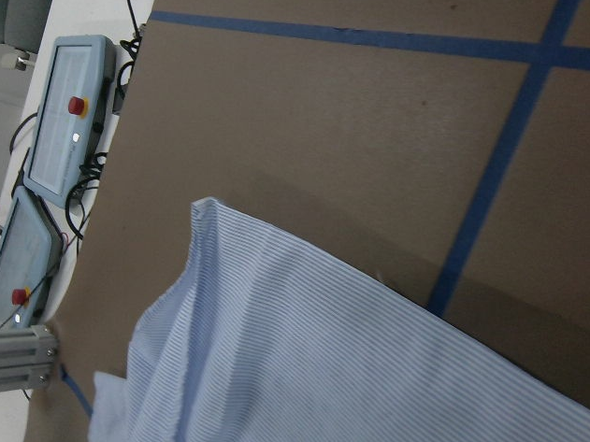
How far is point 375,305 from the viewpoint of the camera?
24.1cm

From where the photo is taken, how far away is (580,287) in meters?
0.187

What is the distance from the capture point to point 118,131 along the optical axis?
1.554ft

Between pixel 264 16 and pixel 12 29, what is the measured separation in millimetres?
1723

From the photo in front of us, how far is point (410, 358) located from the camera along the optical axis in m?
0.220

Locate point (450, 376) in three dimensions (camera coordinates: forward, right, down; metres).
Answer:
(0.207, 0.074, 0.074)

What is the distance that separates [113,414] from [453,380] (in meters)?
0.316

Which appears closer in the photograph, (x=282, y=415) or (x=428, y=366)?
(x=428, y=366)

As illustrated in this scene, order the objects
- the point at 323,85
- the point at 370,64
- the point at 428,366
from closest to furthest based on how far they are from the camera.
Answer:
the point at 428,366 < the point at 370,64 < the point at 323,85

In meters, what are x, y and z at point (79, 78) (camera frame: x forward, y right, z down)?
(0.738, -0.369, -0.245)

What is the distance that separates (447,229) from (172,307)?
22.5 centimetres

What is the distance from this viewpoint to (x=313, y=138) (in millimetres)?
294

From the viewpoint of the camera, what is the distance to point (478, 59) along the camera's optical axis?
0.228 m

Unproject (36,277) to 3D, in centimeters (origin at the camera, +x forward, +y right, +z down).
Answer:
(76.0, -45.4, 9.9)

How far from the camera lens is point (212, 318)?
335 millimetres

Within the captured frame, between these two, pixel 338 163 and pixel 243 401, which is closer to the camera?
pixel 338 163

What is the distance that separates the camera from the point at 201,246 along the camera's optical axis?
1.095 feet

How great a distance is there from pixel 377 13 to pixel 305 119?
0.264ft

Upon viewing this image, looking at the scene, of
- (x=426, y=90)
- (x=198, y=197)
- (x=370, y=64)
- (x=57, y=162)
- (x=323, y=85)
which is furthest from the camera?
(x=57, y=162)

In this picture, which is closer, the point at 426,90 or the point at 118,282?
the point at 426,90

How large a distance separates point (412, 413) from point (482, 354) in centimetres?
4.9

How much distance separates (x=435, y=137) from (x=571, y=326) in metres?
0.113

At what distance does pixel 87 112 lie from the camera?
0.699 meters
